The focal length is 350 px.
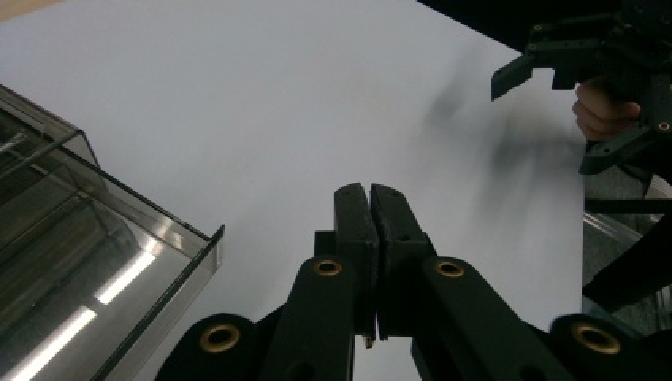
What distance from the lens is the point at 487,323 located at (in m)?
0.056

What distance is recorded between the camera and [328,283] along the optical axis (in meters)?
0.068

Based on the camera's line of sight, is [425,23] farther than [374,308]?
Yes

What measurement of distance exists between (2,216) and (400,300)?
13.3 cm

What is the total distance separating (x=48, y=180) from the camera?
120 mm

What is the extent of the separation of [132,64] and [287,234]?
0.649 ft

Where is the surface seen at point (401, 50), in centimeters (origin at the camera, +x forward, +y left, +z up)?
(39.5, -7.5, 16.2)

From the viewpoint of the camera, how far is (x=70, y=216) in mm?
139

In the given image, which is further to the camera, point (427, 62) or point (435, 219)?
point (427, 62)

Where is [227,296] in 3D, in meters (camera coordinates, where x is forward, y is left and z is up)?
(0.203, 0.064, -0.062)

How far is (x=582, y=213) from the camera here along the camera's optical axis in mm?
318

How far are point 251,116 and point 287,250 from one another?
0.398 ft

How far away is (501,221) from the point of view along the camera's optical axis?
0.945 feet

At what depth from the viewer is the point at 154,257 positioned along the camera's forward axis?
0.204 m

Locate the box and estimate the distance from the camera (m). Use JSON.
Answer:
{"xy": [119, 230], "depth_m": 0.172}

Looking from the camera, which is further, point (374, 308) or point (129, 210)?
point (129, 210)

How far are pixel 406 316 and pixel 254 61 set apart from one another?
30.0cm

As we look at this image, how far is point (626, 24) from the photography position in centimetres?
25.3
